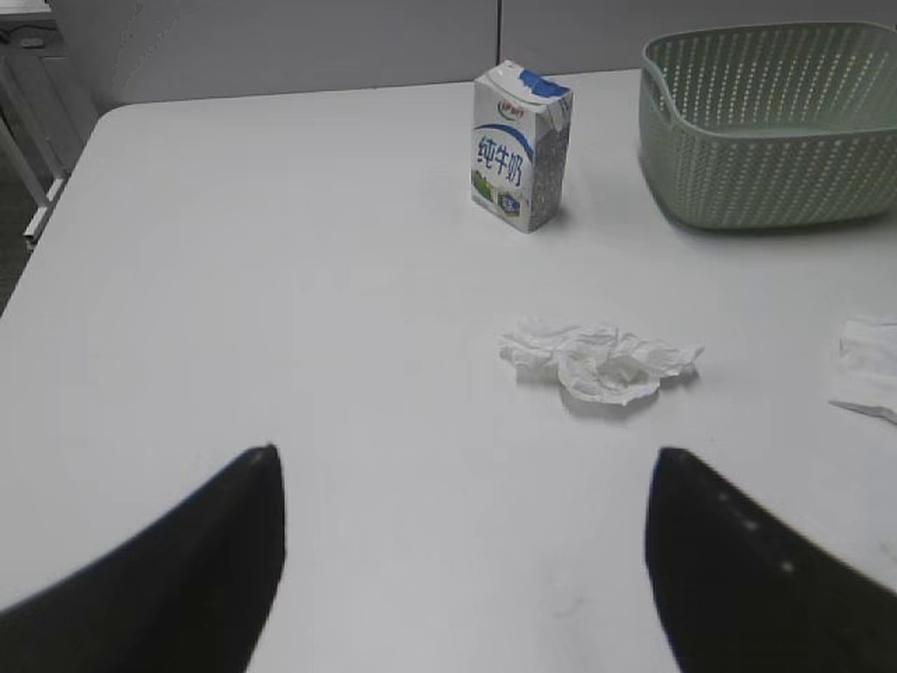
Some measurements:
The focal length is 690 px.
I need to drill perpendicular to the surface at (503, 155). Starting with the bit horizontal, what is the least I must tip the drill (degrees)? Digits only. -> 5
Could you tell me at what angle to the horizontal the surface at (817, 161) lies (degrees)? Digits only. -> 85
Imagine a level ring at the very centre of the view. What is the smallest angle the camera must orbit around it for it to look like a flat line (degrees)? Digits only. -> 49
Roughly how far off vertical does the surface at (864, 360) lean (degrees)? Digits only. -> 82
